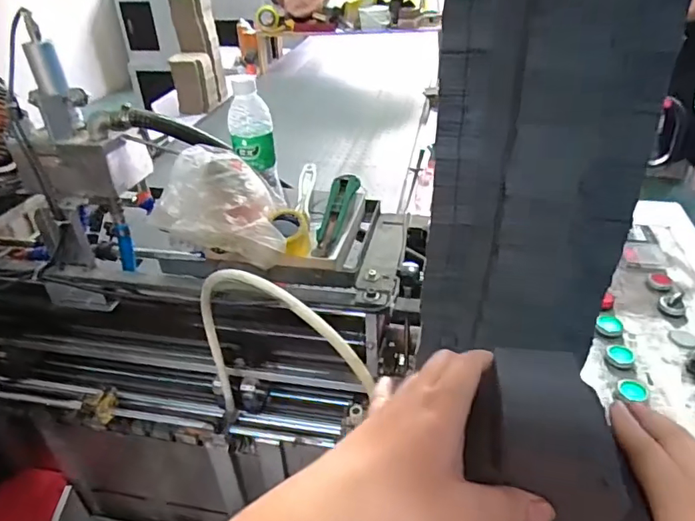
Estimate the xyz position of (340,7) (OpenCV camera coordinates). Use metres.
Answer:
(-0.025, -0.983, 2.003)

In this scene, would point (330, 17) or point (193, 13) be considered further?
point (330, 17)

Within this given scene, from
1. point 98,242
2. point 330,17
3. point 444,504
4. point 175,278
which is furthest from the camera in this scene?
point 330,17

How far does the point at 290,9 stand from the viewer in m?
1.967

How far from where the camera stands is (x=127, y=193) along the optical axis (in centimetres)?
71.7

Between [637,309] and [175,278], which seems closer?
[637,309]

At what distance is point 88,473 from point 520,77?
108.5 centimetres

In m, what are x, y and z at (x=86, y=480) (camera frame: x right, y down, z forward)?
(-0.521, 0.441, 1.032)

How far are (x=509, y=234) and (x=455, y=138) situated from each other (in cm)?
8.7

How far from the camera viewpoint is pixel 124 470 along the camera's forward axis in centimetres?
103.7

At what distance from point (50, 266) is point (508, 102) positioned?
661mm

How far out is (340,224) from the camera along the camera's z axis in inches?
28.91

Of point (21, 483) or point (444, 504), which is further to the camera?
point (21, 483)

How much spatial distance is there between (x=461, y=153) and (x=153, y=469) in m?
0.944

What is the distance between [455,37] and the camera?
0.366m

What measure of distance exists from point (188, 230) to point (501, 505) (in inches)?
17.97

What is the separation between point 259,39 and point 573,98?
1990 mm

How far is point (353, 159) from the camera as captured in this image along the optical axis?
147.8 centimetres

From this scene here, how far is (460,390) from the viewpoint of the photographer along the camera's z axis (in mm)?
287

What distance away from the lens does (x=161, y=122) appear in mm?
682

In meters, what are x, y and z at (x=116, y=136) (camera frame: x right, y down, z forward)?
(-0.306, -0.164, 0.682)

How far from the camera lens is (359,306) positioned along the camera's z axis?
0.650 m

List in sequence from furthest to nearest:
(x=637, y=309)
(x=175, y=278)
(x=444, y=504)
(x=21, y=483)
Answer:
(x=21, y=483) → (x=175, y=278) → (x=637, y=309) → (x=444, y=504)
